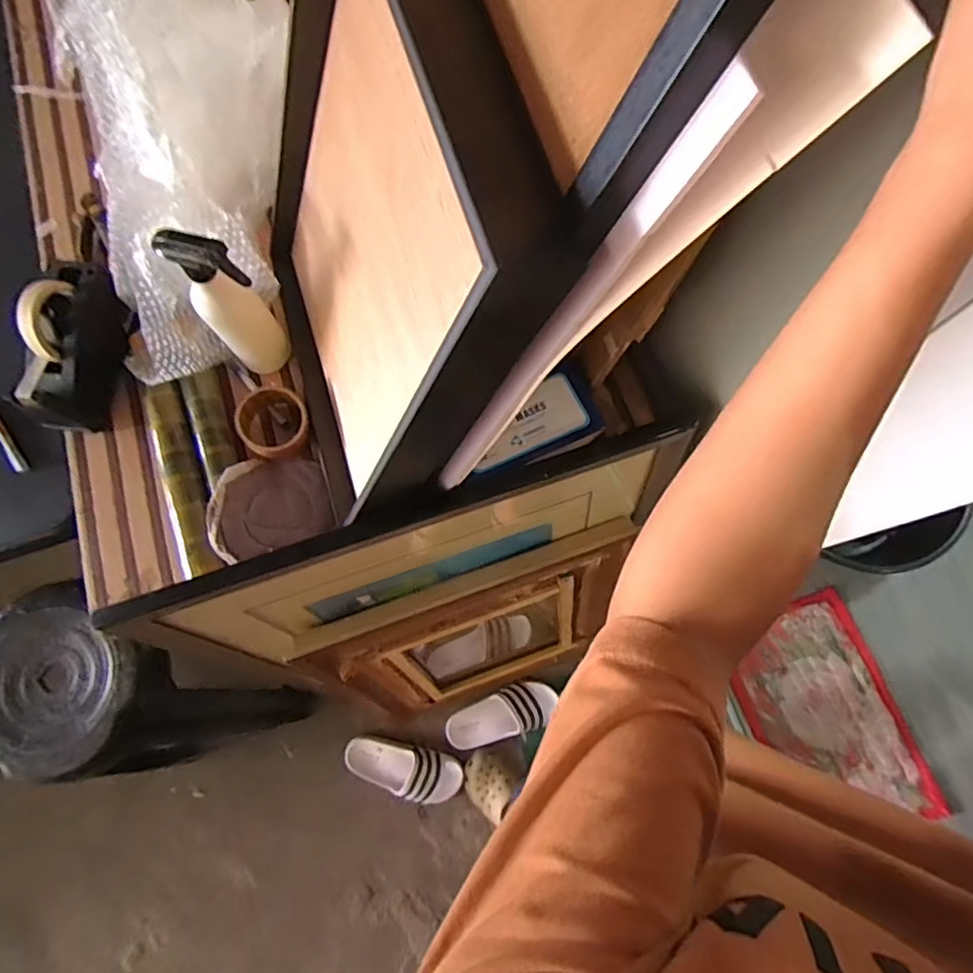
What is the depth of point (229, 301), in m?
0.65
